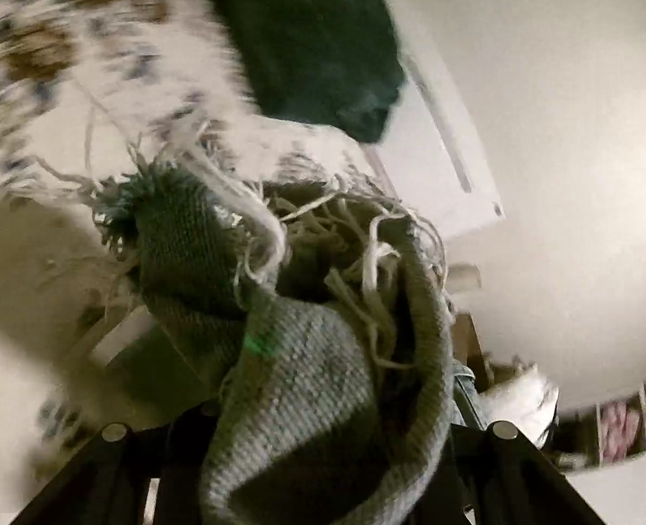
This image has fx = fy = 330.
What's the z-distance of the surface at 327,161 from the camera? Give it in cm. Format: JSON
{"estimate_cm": 100.9}
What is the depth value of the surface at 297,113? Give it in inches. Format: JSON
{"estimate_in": 34.4}
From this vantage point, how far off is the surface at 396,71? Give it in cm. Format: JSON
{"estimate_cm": 110.4}
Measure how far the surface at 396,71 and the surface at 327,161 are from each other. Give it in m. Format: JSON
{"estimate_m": 0.510}
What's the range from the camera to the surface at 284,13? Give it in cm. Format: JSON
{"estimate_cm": 72.4}
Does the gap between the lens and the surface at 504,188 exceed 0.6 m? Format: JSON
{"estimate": true}
